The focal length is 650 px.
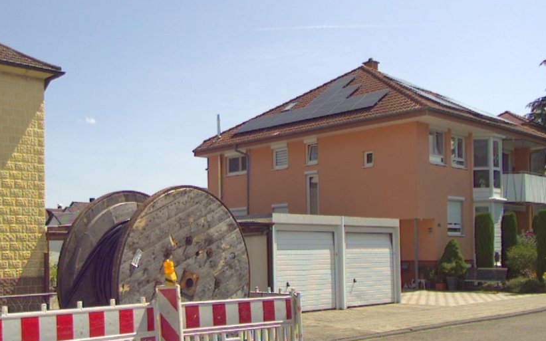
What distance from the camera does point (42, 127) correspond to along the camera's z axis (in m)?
18.1

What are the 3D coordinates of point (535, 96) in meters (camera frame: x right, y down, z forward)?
(16.59, -4.43, 47.92)

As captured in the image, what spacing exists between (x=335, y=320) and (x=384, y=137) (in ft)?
50.2

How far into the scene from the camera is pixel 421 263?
2885 centimetres

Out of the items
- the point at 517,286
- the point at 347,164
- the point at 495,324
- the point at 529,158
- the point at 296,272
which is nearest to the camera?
the point at 495,324

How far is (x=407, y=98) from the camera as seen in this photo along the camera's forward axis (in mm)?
28421

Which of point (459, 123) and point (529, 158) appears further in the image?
point (529, 158)

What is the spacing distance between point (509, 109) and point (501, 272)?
18.1 metres

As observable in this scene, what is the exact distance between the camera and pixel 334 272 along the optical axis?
1874 centimetres

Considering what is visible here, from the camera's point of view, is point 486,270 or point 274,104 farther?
point 274,104

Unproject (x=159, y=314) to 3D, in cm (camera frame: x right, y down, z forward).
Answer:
(-128, 157, 727)

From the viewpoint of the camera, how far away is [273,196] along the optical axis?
32729 millimetres

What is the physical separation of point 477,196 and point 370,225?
506 inches

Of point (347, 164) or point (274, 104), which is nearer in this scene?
point (347, 164)

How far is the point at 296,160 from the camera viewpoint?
105 ft

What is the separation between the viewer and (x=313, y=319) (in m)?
15.1

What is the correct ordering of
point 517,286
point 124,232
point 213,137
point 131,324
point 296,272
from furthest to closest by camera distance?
point 213,137
point 517,286
point 296,272
point 124,232
point 131,324

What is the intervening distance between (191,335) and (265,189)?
2563 cm

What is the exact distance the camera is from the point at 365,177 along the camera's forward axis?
2954 centimetres

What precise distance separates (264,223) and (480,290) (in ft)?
38.8

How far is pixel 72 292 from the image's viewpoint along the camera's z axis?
8.43 meters

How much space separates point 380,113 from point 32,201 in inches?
616

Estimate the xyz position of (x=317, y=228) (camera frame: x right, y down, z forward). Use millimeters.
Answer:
(1147, 1524, 18411)
